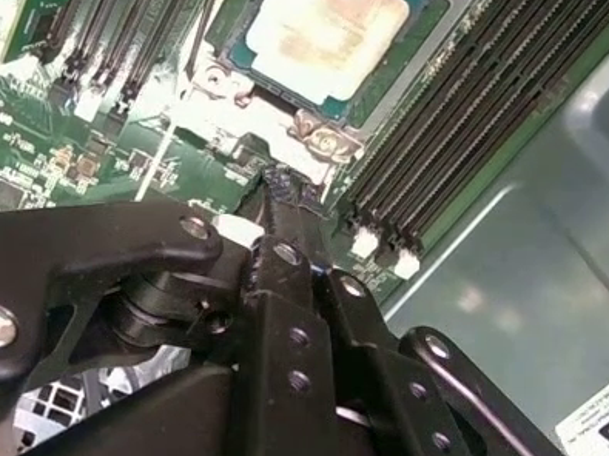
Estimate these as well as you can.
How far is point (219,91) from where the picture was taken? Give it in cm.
The camera sees point (219,91) at a depth of 21.3 cm.
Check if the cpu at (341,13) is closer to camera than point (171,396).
Nope
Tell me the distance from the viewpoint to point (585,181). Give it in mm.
Seen from the camera, point (585,181) lies at a depth of 208 mm.
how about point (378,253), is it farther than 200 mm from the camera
Yep
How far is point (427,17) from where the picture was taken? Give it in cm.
The range from the camera to point (427,17) is 21.2 cm.
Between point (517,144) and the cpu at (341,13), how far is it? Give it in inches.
A string stretched from the cpu at (341,13) to point (517,144) would measure 3.4 in.
